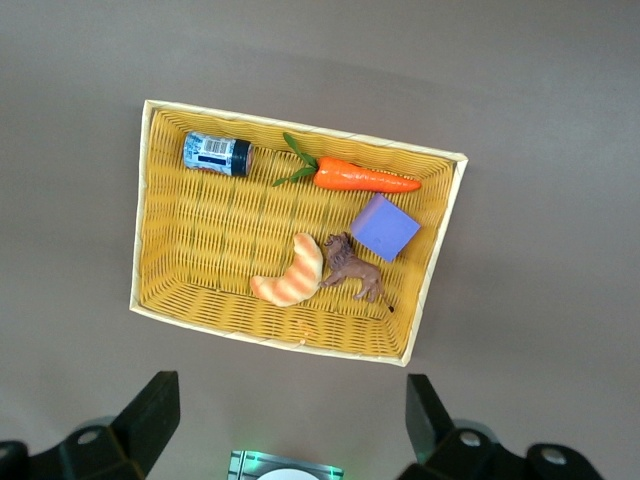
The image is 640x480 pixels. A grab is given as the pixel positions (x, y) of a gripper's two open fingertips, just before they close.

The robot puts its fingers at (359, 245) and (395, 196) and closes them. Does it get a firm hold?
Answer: Yes

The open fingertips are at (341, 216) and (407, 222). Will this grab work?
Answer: No

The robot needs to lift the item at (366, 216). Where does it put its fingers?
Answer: [[369, 252], [395, 196]]

